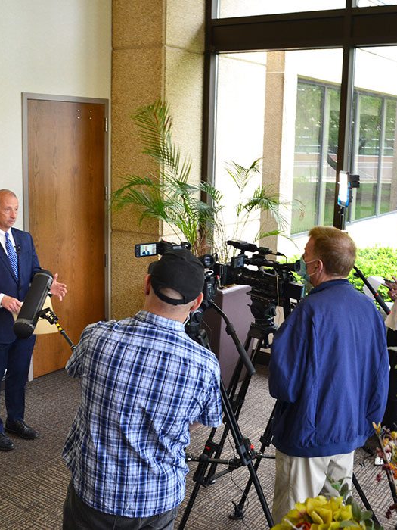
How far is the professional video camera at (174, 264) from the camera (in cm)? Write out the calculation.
Edges: (136, 257), (213, 257)
True span ~ 31.0 cm
Apparent span = 213 - 136 = 77 px
Focal length ~ 700 px
Depth = focal length * true span / apparent span = 700 * 31.0 / 77 = 281.8 cm
